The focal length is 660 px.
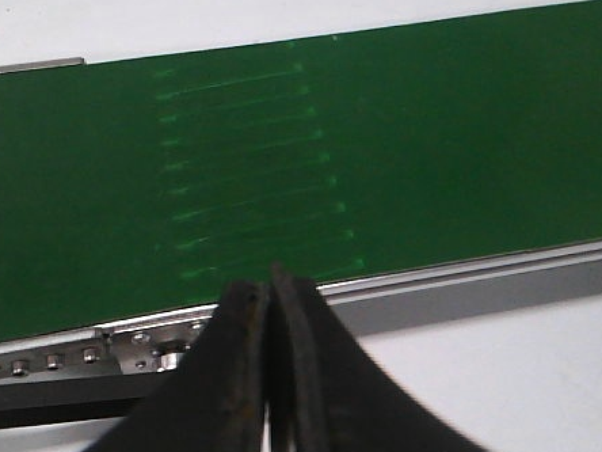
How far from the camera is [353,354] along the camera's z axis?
0.289 ft

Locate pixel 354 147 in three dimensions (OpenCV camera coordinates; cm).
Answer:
(2.7, -4.0, 33.6)

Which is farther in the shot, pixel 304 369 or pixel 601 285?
pixel 601 285

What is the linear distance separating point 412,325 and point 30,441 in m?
0.202

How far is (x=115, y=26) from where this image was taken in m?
0.462

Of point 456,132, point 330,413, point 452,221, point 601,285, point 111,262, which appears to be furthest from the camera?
point 601,285

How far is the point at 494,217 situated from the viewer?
32.1cm

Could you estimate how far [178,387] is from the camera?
0.079 metres

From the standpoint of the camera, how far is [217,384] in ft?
0.261

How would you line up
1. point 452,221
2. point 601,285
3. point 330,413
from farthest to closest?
point 601,285 > point 452,221 > point 330,413

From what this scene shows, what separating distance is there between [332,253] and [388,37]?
0.141 m

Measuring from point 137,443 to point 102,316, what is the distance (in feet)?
0.745

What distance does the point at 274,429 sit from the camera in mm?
111

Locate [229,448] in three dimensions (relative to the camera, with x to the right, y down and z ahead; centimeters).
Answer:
(-0.7, 2.2, 6.7)

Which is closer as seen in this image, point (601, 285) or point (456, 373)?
point (456, 373)

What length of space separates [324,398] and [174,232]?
23.7cm

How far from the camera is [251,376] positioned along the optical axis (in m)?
0.083

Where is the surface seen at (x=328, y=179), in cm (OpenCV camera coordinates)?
(1.4, -2.3, 32.5)

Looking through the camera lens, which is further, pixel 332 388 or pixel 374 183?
pixel 374 183

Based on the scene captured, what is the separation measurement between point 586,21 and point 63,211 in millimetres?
310

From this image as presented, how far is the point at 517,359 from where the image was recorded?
1.198 feet

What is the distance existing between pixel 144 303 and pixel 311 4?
290mm

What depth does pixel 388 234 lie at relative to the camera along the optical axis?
0.313m
